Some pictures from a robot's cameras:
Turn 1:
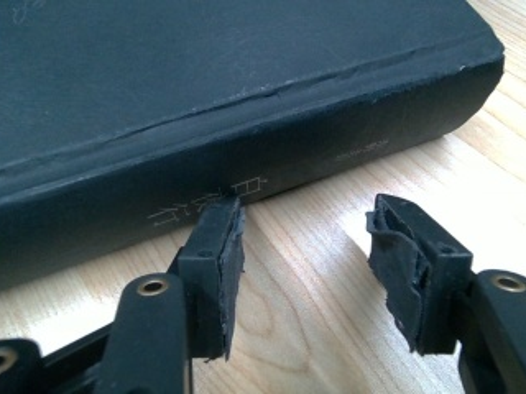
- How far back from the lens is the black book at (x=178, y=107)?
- 7.7 cm
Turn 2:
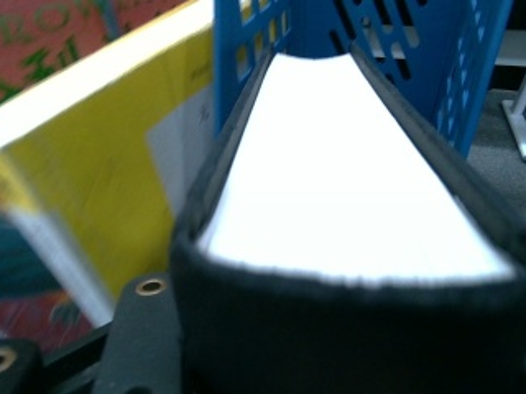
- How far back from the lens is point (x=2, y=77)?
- 11.9 cm
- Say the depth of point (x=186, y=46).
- 11.7 cm
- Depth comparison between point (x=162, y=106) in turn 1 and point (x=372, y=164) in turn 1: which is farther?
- Point (x=372, y=164) in turn 1
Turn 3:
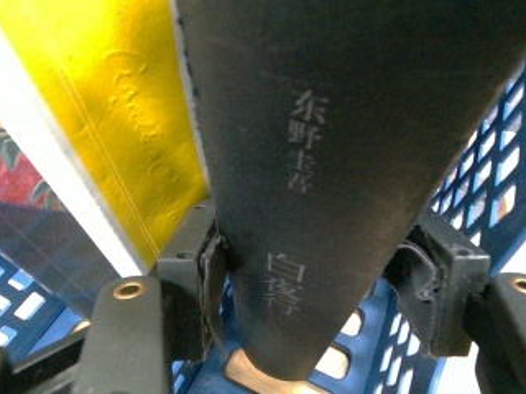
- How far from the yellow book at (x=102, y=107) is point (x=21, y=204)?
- 7.2 cm
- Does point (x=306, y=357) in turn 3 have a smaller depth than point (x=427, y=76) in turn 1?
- No
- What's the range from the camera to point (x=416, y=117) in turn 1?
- 9.5 cm
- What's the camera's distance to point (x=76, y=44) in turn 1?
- 8.3 cm
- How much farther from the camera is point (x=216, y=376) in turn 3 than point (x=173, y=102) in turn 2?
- 5.9 cm
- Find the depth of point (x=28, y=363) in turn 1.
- 5.4 cm
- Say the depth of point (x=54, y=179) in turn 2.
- 9.3 cm
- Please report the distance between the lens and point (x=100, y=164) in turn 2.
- 10.4 cm
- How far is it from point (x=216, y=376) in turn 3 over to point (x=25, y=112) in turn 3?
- 15.7 cm
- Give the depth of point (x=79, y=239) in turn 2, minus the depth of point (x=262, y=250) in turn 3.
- 3.6 cm
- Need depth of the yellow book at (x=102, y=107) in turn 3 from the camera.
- 8.1 cm
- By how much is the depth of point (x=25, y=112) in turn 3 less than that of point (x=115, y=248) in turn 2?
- 4.9 cm
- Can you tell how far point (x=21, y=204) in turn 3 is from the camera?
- 12.8 cm
